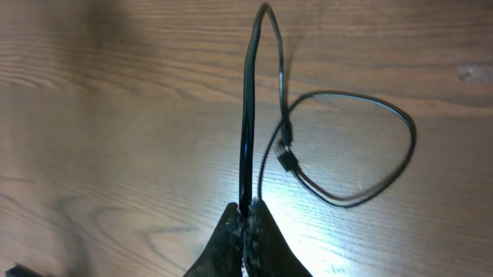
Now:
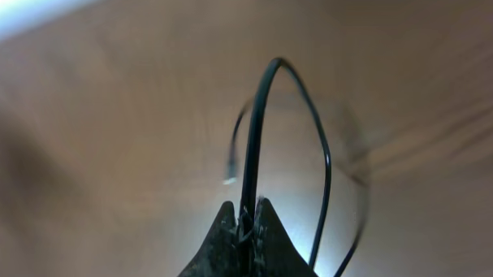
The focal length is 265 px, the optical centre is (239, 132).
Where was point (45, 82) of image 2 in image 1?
out of view
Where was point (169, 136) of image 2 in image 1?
[271, 15]
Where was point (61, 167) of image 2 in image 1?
[138, 27]
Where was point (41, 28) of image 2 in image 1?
out of view
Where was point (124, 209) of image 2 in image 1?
[194, 90]
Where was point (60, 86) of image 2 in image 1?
out of view
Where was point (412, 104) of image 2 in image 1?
out of view
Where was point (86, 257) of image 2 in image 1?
[143, 129]
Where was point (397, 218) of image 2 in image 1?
out of view
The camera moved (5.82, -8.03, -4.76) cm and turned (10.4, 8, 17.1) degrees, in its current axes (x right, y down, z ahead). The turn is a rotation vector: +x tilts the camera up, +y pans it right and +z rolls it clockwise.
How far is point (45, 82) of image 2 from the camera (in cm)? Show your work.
In image 1: out of view, so can't triangulate
Estimated depth ≈ 40.6 cm
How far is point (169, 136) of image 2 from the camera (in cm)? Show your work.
In image 1: (271, 15)
Lens distortion: small
With the camera's turn undone = (271, 15) rotated by (-10.4, -8, -17.1) degrees = (207, 69)
Parallax in y = 69 - 136 = -67 px
Pixels from centre = 69 - 132 = -63 px
Depth = (focal length * move down - pixels from centre * move ahead) / parallax = (265 * (-8.03) - (-63) * (-4.76)) / (-67) = (-2127.95 - 299.88) / (-67) = -2427.83 / (-67) = 36.2 cm
